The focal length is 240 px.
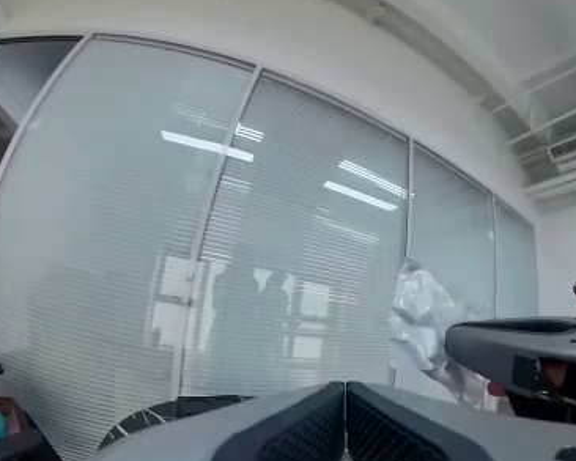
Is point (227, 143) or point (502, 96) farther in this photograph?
point (502, 96)

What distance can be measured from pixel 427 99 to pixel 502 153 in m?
1.286

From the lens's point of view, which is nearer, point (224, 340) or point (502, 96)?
point (224, 340)

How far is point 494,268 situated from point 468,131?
1349mm

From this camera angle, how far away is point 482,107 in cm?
208.7

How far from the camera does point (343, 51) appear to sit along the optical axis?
1554 mm

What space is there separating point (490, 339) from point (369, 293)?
110.7cm

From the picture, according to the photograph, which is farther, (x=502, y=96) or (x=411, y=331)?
(x=502, y=96)

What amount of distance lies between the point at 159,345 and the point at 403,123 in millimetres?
1931

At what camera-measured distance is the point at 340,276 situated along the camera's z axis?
112.3 centimetres

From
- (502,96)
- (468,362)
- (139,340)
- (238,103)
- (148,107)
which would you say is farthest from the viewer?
(502,96)

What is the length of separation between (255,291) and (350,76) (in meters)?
1.519

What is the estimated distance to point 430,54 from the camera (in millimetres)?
1861

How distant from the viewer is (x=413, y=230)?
1311mm

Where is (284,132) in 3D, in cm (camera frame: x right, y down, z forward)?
(-3.1, -51.1, 124.0)

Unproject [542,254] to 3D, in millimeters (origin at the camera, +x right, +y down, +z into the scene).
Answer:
(2992, 170, 1827)

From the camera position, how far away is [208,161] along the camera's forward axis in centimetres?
109.4

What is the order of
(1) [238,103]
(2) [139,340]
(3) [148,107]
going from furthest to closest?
(1) [238,103]
(3) [148,107]
(2) [139,340]

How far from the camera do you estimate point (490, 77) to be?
63.71 inches

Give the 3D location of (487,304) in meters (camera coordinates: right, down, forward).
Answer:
(1.539, 0.549, 1.374)

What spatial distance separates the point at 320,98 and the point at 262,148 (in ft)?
1.761

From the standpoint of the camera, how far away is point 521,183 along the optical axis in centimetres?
202.7

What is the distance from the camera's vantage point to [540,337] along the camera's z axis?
7.7 cm
